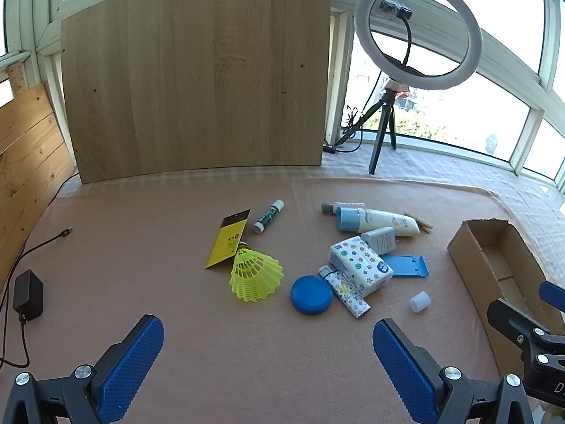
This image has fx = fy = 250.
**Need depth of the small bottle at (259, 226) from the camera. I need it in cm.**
The camera is 37 centimetres from the small bottle at (259, 226).

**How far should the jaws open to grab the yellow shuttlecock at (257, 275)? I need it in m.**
About 0.06 metres.

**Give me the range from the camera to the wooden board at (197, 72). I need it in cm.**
Depth: 37 centimetres.

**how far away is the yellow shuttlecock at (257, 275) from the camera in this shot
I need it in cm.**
Its depth is about 30 centimetres.

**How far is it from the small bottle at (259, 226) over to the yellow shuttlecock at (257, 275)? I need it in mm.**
~92 millimetres

